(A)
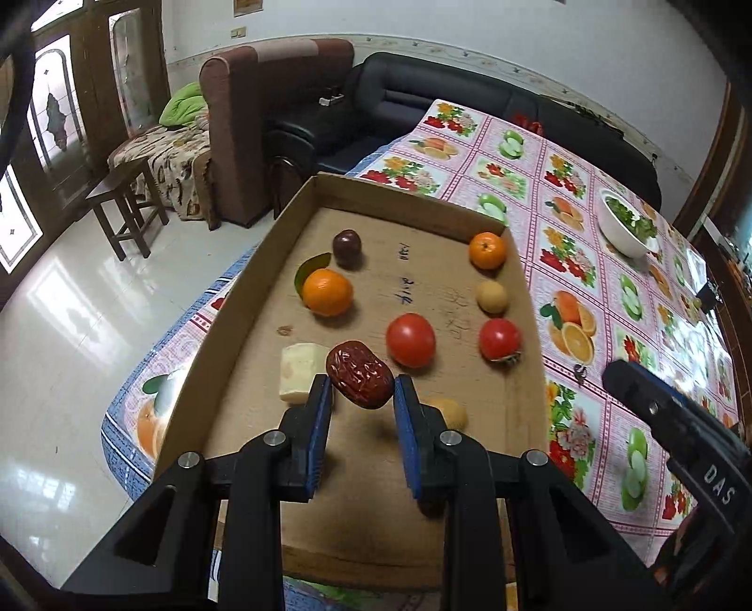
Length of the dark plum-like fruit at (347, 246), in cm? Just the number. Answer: 3.4
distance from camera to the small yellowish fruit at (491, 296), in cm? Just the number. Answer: 21.9
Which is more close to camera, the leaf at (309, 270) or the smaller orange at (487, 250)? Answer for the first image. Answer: leaf
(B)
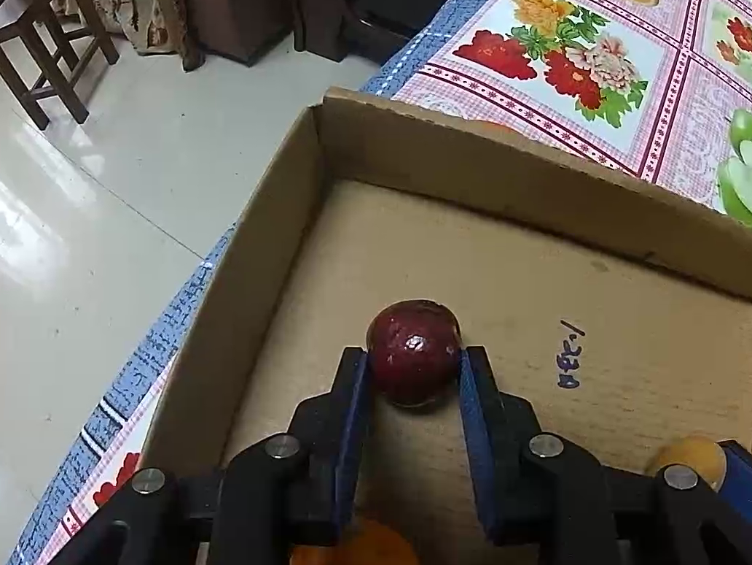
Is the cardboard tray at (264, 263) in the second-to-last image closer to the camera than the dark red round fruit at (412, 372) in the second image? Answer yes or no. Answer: no
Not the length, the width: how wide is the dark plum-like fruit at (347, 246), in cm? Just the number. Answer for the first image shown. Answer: 2.4
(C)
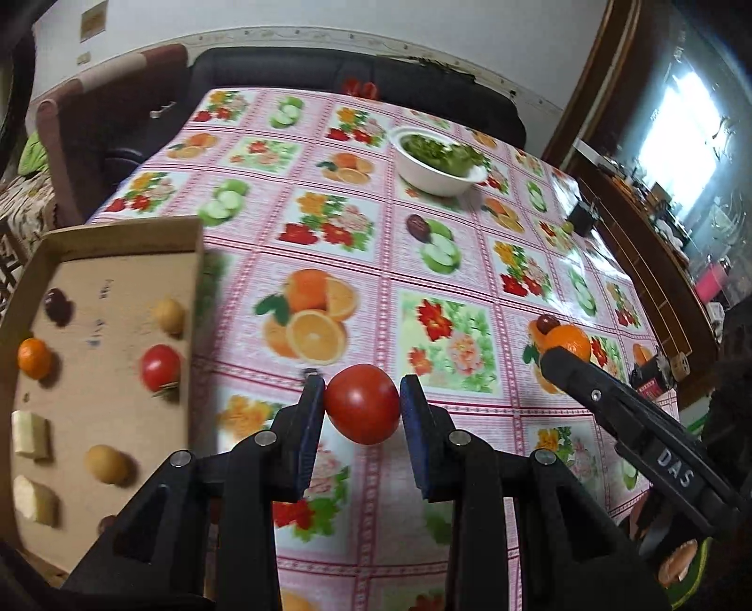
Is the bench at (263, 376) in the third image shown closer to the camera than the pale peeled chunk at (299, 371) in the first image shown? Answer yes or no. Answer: no
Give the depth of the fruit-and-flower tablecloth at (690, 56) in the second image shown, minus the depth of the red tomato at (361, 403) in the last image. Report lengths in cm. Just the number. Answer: 10.9
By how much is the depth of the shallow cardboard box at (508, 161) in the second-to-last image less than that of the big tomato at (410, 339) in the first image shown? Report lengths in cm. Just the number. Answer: 3.6
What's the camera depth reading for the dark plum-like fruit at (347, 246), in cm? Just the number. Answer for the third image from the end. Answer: 22.5
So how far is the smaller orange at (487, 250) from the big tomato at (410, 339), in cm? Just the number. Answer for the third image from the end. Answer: 13.2
